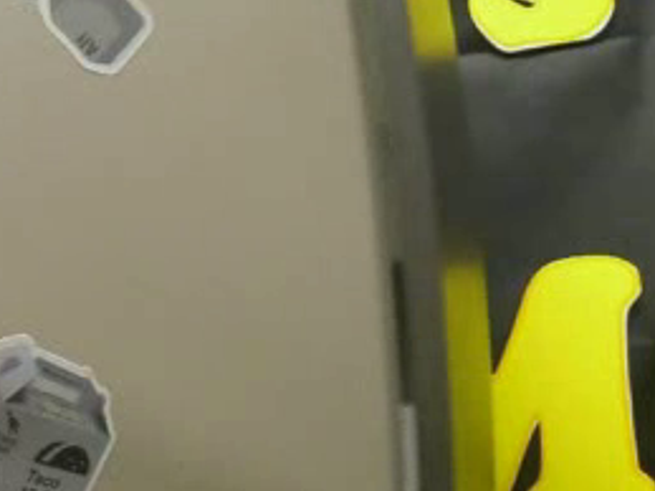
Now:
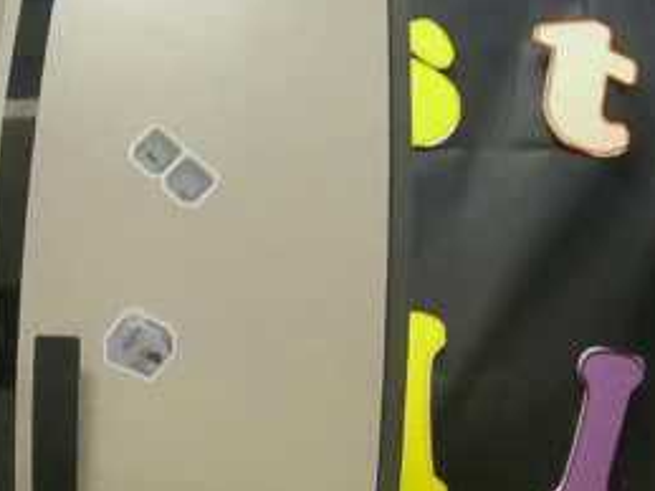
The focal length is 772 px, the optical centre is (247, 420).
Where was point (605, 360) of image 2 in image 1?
out of view
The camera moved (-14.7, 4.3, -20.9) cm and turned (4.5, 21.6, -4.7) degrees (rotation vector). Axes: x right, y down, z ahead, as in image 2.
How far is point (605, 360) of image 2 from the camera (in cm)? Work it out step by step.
In image 1: out of view, so can't triangulate
Depth by eye ≈ 112.6 cm
